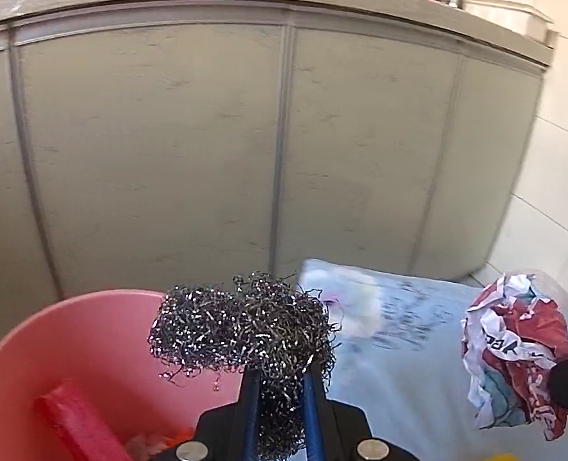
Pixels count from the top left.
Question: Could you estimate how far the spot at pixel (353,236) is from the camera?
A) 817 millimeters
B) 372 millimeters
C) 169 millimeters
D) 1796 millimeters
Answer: A

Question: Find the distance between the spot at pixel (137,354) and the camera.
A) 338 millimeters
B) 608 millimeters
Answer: A

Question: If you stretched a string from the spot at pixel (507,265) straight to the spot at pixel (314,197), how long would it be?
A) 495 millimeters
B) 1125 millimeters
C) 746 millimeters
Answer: C

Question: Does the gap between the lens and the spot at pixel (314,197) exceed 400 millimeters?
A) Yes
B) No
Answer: A

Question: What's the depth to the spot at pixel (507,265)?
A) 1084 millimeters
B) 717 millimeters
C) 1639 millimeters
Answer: A

